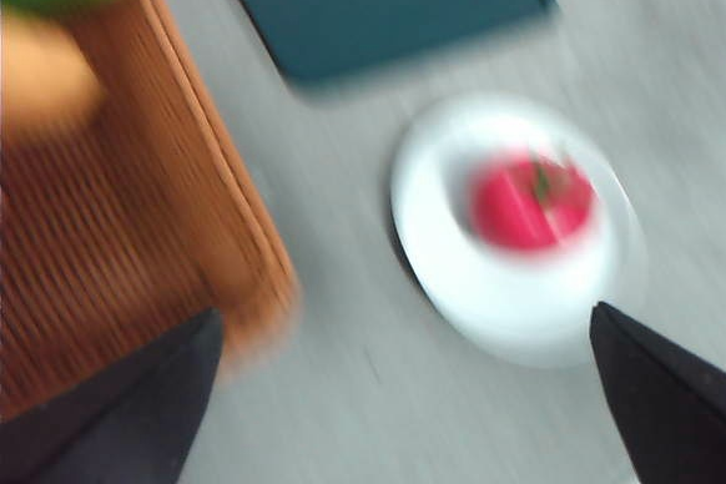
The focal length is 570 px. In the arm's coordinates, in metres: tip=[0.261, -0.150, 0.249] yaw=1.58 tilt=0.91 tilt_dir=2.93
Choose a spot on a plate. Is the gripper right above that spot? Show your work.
Plate: at (449, 258)
Where the gripper would land: (302, 437)
Error right in the image ~ 0.088 m
Error up in the image ~ 0.112 m
Image right, in the arm's axes = (cos(yaw), sin(yaw)) = (cos(1.58), sin(1.58)) = (-0.009, 1.000)
Image up, in the arm's axes = (-sin(yaw), cos(yaw)) = (-1.000, -0.009)
Move = error right * image right + error up * image up = 0.088 * (-0.009, 1.000) + 0.112 * (-1.000, -0.009) = (-0.113, 0.087) m
New position = tip + move = (0.261, -0.150) + (-0.113, 0.087) = (0.148, -0.063) m
Distance to move = sqrt((-0.113)**2 + 0.087**2) = 0.143 m
Lined up (within 0.02 m)? 0.143 >= 0.02, so no
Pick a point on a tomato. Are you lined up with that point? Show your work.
Tomato: at (533, 203)
Where the gripper would land: (302, 437)
Error right in the image ~ 0.126 m
Error up in the image ~ 0.131 m
Image right, in the arm's axes = (cos(yaw), sin(yaw)) = (cos(1.58), sin(1.58)) = (-0.009, 1.000)
Image up, in the arm's axes = (-sin(yaw), cos(yaw)) = (-1.000, -0.009)
Move = error right * image right + error up * image up = 0.126 * (-0.009, 1.000) + 0.131 * (-1.000, -0.009) = (-0.132, 0.125) m
New position = tip + move = (0.261, -0.150) + (-0.132, 0.125) = (0.129, -0.025) m
Distance to move = sqrt((-0.132)**2 + 0.125**2) = 0.182 m
Lined up (within 0.02 m)? 0.182 >= 0.02, so no
